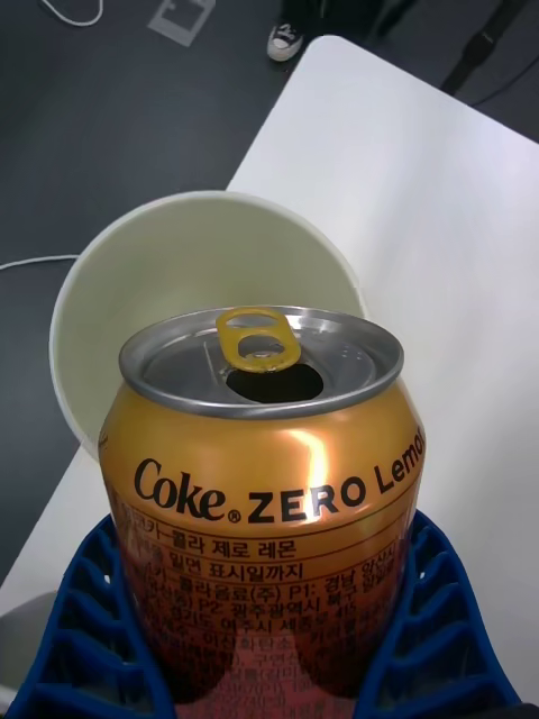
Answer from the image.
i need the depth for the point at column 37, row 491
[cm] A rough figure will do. 113
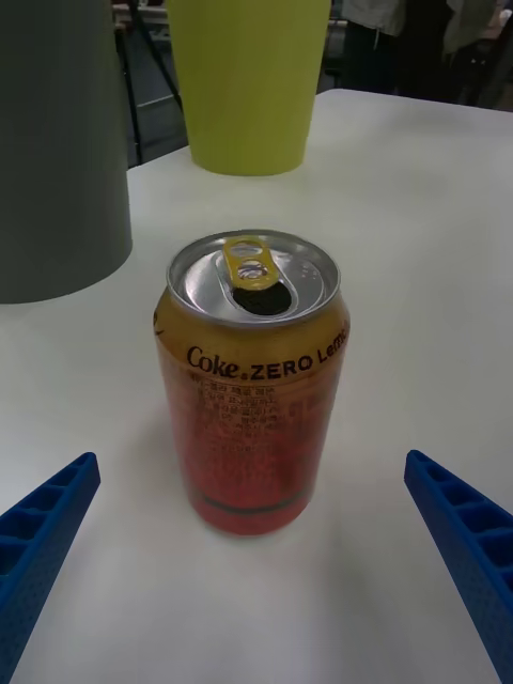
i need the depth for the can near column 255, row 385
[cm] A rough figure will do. 13
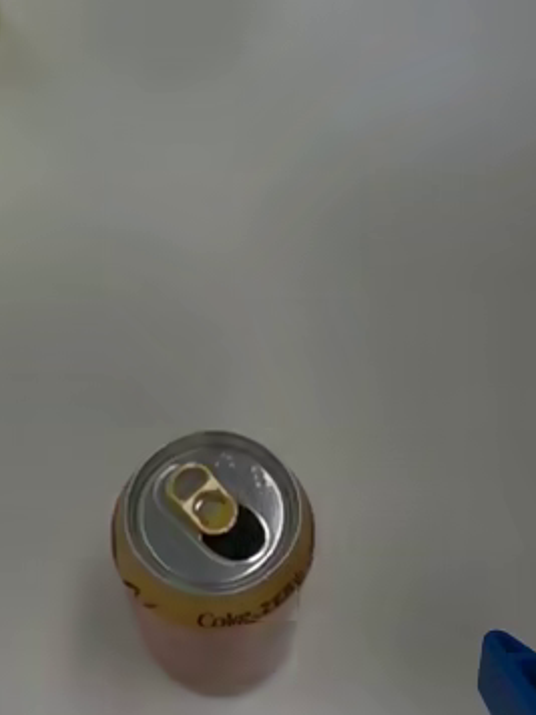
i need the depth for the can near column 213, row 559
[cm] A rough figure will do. 23
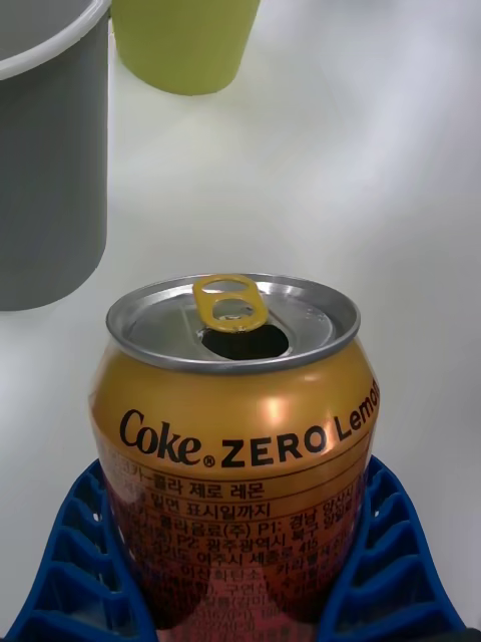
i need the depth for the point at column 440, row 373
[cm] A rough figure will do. 41
